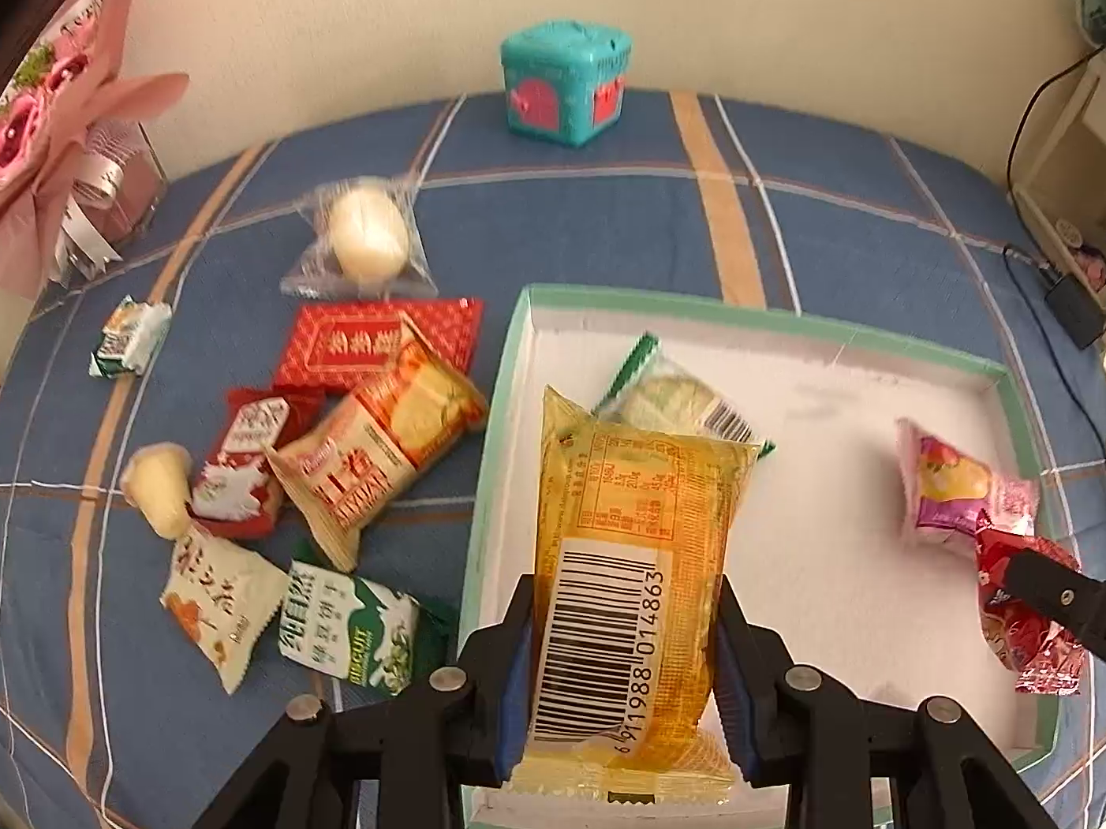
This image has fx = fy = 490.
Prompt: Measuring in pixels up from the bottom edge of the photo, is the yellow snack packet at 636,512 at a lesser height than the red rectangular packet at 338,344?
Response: yes

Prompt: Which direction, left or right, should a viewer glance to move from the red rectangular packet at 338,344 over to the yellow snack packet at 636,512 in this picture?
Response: right

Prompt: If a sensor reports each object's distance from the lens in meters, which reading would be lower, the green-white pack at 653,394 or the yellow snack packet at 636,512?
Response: the yellow snack packet

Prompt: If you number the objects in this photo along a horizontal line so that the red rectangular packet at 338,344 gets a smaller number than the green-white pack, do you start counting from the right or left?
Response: left

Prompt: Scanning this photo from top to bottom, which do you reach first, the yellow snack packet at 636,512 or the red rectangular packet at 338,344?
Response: the red rectangular packet

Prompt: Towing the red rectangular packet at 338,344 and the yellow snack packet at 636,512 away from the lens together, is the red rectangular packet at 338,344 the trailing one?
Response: no

